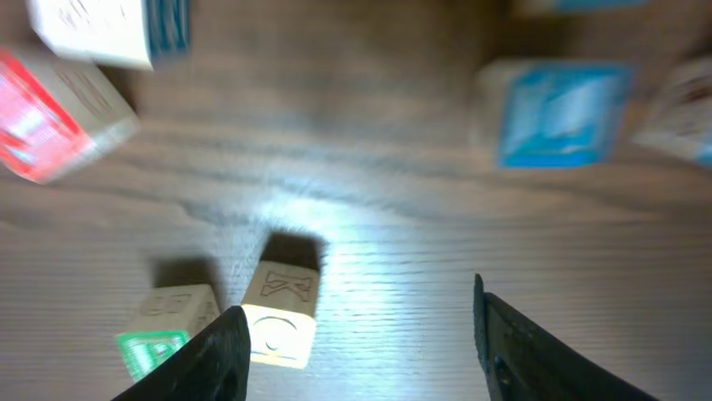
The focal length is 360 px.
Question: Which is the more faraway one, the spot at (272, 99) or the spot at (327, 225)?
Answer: The spot at (327, 225).

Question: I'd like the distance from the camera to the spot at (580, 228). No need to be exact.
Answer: 16 cm.

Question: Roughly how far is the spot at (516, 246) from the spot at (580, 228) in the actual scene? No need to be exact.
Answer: 3 cm.

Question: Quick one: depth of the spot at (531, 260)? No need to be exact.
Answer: 17 cm.

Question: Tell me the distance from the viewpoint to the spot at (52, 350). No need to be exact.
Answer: 19 cm.

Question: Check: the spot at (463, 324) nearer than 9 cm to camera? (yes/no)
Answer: No.

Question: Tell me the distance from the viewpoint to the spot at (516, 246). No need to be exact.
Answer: 16 cm.

